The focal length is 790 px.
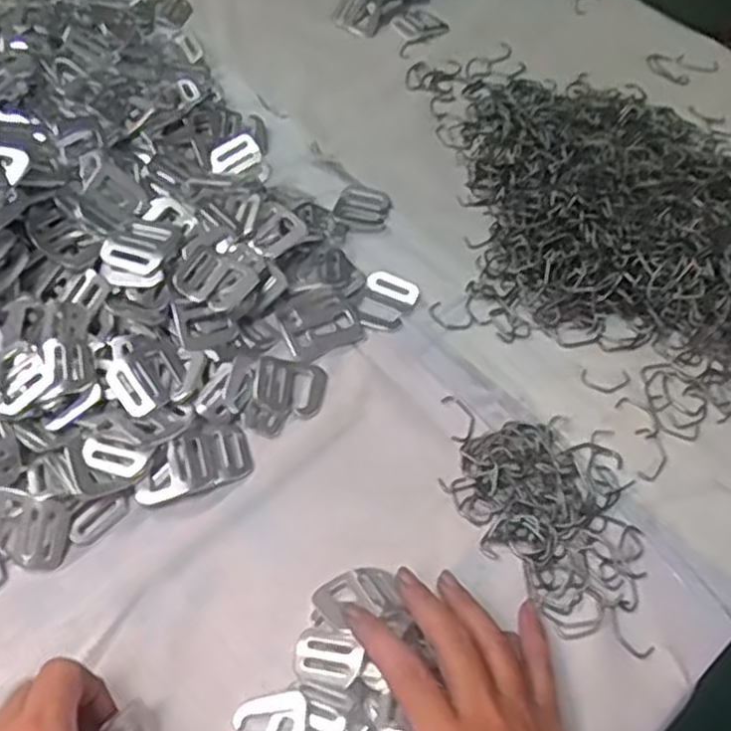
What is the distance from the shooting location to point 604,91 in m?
0.68

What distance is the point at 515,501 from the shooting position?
460 millimetres

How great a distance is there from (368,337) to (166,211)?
0.16 meters

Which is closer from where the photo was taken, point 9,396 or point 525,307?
point 9,396

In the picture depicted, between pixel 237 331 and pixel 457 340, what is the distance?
14.7cm

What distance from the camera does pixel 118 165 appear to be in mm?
526

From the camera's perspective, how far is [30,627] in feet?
1.31

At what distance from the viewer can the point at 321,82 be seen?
2.225ft

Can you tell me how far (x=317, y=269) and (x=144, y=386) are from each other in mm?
153

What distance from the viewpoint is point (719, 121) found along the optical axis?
669mm

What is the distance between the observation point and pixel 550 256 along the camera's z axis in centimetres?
55.2

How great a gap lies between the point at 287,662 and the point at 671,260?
1.177ft

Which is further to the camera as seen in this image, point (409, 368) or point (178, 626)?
point (409, 368)

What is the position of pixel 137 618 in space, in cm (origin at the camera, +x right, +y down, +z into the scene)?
(-12.0, 13.3, 40.8)

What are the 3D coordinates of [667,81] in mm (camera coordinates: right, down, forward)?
(273, -257, 724)

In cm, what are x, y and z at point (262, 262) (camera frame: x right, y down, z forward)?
(-6.9, -6.8, 52.1)

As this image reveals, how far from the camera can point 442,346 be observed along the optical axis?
0.53m

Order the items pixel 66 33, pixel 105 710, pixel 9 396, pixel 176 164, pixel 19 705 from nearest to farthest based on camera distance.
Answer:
1. pixel 19 705
2. pixel 105 710
3. pixel 9 396
4. pixel 176 164
5. pixel 66 33

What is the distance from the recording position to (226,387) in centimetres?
47.4

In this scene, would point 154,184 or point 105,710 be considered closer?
point 105,710

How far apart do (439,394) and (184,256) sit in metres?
0.19

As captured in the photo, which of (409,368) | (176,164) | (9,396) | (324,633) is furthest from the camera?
(176,164)

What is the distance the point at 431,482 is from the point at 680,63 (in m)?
0.49
